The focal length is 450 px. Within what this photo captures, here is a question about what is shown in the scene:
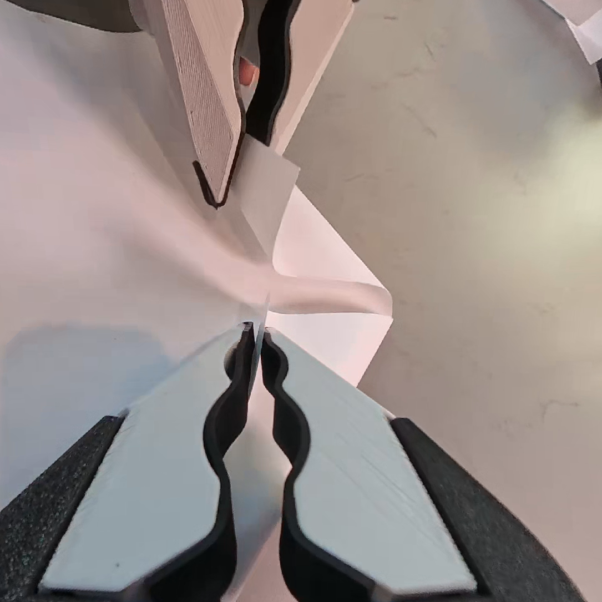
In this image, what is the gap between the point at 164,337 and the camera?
0.146 m

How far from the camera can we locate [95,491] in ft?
0.231

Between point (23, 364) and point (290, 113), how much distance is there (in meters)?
0.112

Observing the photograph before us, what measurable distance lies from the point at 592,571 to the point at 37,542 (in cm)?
27.7

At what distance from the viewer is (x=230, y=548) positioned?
0.072 meters

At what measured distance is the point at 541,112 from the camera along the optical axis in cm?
37.6

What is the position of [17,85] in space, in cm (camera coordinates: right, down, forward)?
(-9.3, -6.6, 15.1)

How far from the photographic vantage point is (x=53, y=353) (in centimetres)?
12.5

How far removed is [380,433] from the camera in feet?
0.298

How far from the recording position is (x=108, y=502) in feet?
0.225

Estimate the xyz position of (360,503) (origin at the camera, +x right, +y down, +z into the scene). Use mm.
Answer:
(10, 36, 73)

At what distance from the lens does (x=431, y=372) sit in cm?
21.3

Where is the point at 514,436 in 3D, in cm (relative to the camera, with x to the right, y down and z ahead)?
(10.7, 7.4, 23.1)

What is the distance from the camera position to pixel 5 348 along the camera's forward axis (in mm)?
118
